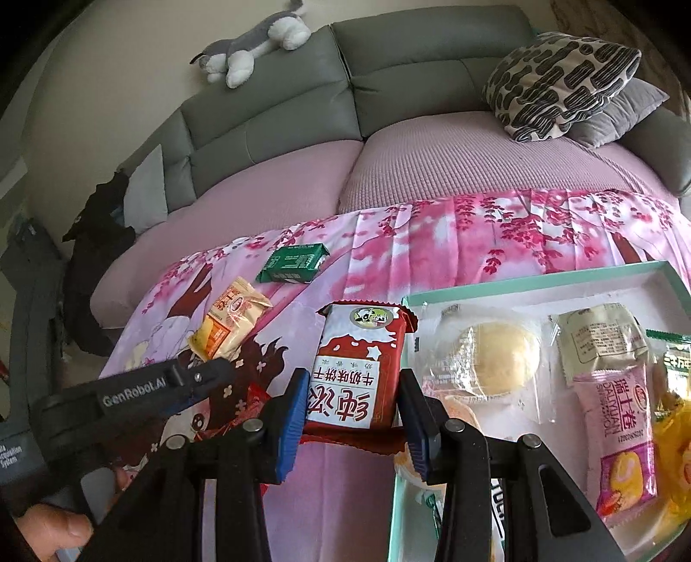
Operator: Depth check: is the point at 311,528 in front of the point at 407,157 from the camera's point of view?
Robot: yep
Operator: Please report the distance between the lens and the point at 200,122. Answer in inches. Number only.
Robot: 32.8
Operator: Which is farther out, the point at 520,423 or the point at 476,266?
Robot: point at 476,266
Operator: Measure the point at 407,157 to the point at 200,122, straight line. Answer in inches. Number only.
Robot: 40.5
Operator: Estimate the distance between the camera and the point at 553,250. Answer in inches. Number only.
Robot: 7.9
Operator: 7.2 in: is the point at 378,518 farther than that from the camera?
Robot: nope
